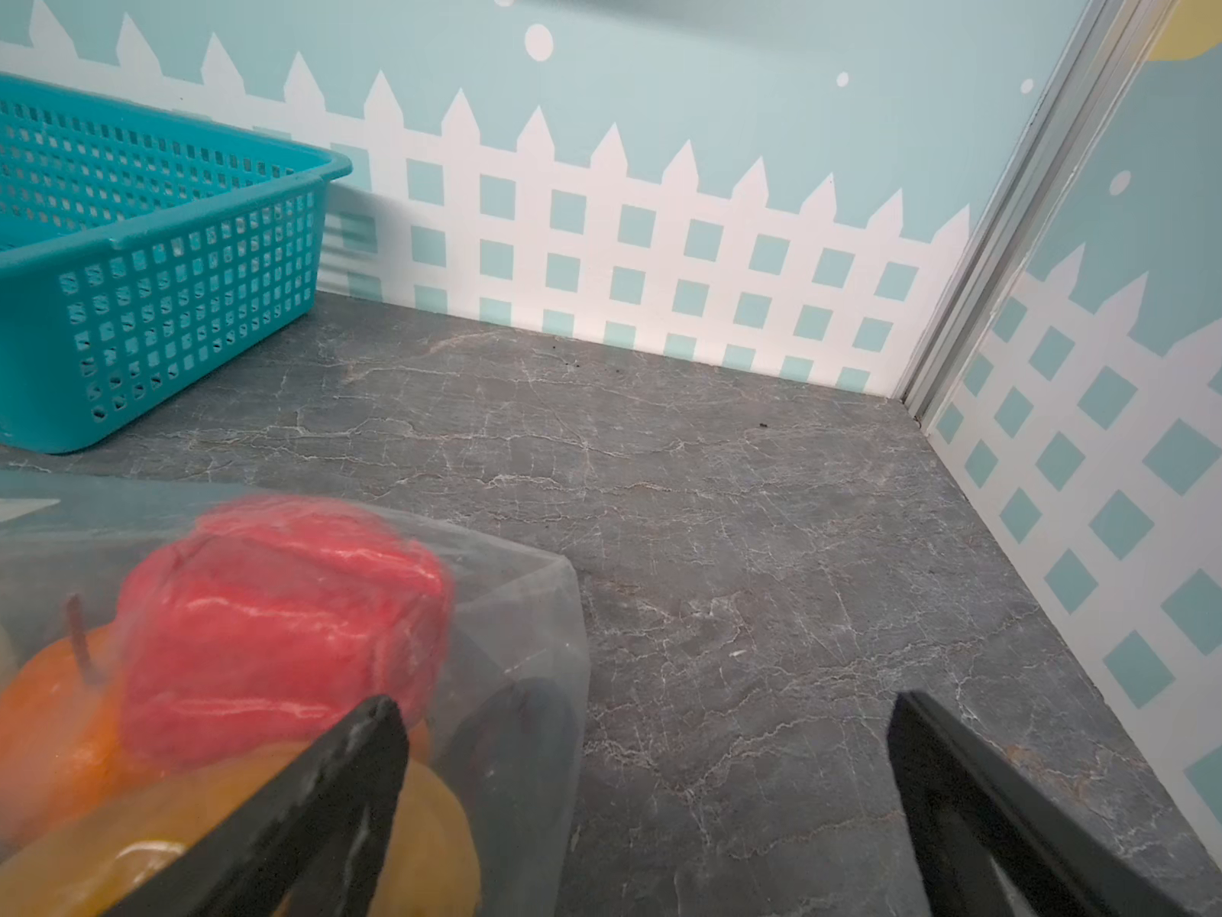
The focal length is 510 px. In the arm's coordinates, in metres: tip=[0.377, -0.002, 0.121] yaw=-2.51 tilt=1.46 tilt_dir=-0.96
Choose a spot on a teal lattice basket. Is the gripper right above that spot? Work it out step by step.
Teal lattice basket: pixel (127, 227)
Going straight down, the gripper lands: below the picture
Offset right in the picture ≈ -0.229 m
Offset up in the picture ≈ 0.187 m
Picture right, in the arm's axes = (cos(yaw), sin(yaw)) = (cos(-2.51), sin(-2.51)) = (-0.807, -0.590)
Picture up, in the arm's axes = (-sin(yaw), cos(yaw)) = (0.590, -0.807)
Move = offset right * picture right + offset up * picture up = -0.229 * (-0.807, -0.590) + 0.187 * (0.590, -0.807) = (0.295, -0.016) m
Goal = tip + move = (0.377, -0.002) + (0.295, -0.016) = (0.672, -0.018) m
Length of the move = sqrt(0.295^2 + (-0.016)^2) = 0.295 m
Lined up (within 0.02 m)? 0.295 >= 0.02, so no
